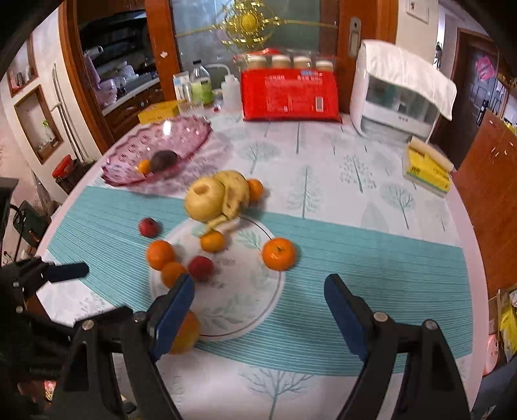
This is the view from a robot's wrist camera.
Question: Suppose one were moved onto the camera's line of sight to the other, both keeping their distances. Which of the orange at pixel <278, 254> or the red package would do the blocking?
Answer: The orange.

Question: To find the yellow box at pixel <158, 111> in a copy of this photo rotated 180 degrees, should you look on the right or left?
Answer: Right.

